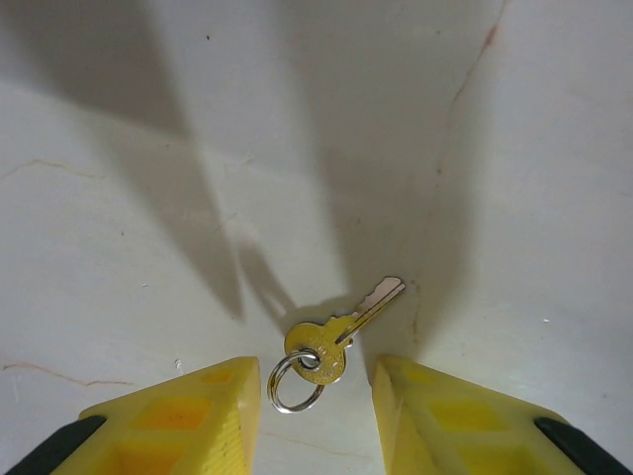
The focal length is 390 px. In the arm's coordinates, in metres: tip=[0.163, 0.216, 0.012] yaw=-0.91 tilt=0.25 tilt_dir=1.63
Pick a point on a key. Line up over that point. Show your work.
Key: pixel (328, 340)
Where the gripper would land: (320, 376)
Error right in the picture ≈ 0.002 m
Error up in the picture ≈ 0.011 m
Picture right, in the arm's axes = (cos(yaw), sin(yaw)) = (cos(-0.91), sin(-0.91)) = (0.614, -0.790)
Picture up, in the arm's axes = (-sin(yaw), cos(yaw)) = (0.790, 0.614)
Move = error right * picture right + error up * picture up = 0.002 * (0.614, -0.790) + 0.011 * (0.790, 0.614) = (0.010, 0.005) m
New position = tip + move = (0.163, 0.216) + (0.010, 0.005) = (0.173, 0.221) m
Length of the move = sqrt(0.010^2 + 0.005^2) = 0.011 m
Lined up before moving (within 0.02 m)? 0.011 < 0.02, so yes
